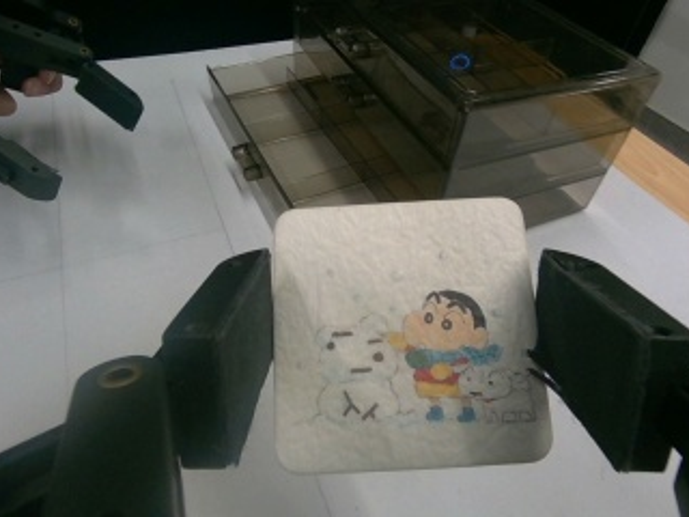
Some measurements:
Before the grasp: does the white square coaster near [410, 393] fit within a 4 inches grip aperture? yes
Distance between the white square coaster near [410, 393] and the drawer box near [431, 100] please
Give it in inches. 7.0
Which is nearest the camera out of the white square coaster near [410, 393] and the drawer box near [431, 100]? white square coaster
